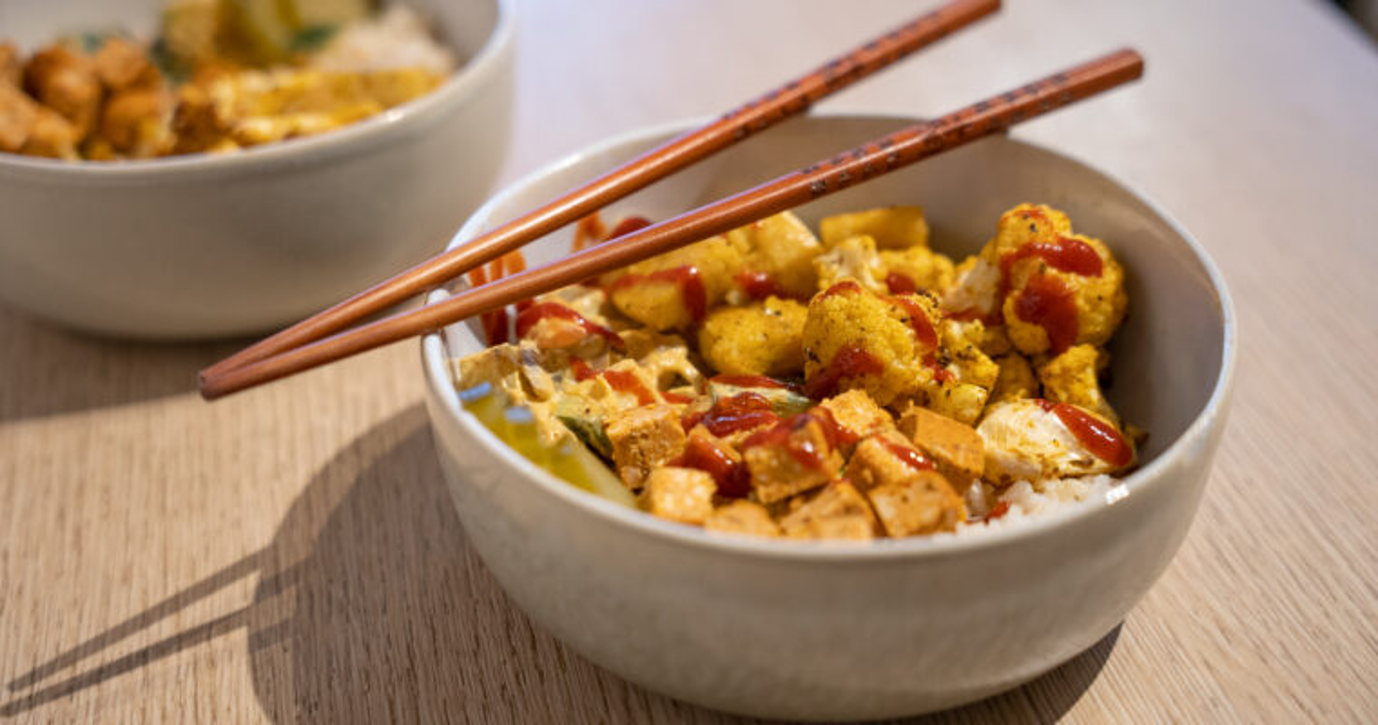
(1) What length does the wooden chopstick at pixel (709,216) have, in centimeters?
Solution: Somewhere around 21.7 centimeters.
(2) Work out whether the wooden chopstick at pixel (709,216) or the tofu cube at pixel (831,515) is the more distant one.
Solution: The wooden chopstick is further away.
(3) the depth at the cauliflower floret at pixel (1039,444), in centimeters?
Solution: That's 33.2 centimeters.
